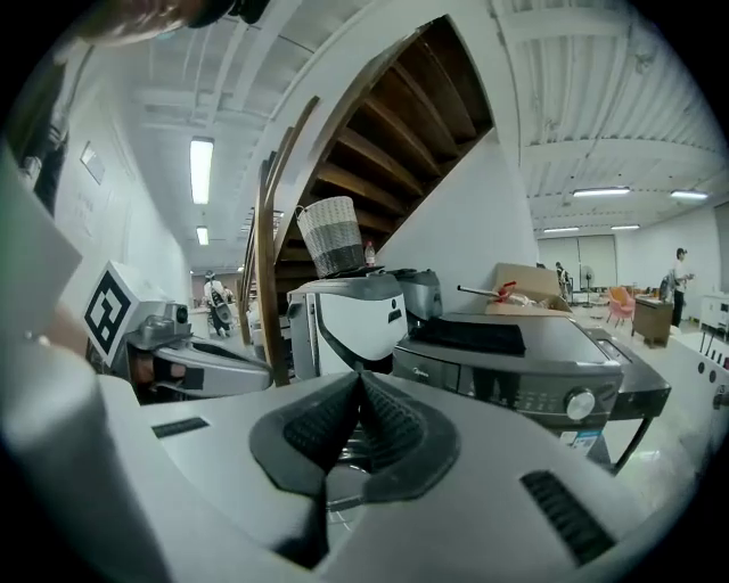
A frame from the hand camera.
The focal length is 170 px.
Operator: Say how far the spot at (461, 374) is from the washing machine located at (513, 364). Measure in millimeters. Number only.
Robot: 120
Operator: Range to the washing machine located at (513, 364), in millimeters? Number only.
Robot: 295
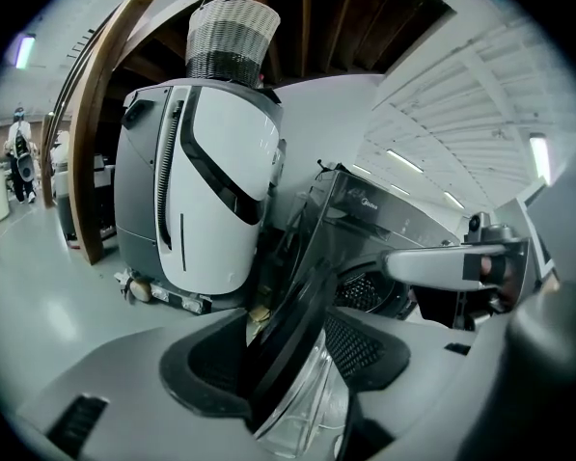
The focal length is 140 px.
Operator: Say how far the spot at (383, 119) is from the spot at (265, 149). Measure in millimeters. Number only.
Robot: 3257
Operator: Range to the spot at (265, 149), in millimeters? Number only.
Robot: 482
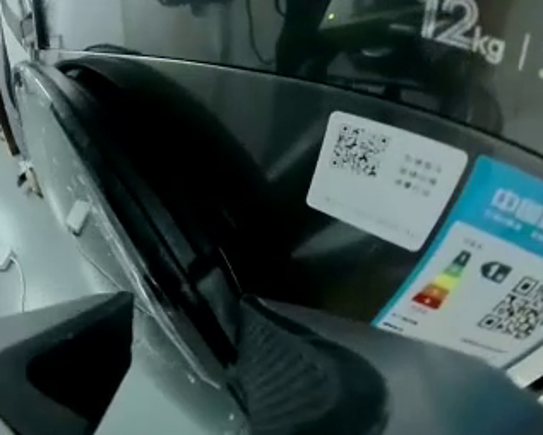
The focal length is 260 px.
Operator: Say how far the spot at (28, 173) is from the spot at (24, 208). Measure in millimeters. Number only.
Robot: 184
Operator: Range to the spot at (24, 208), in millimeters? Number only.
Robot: 828
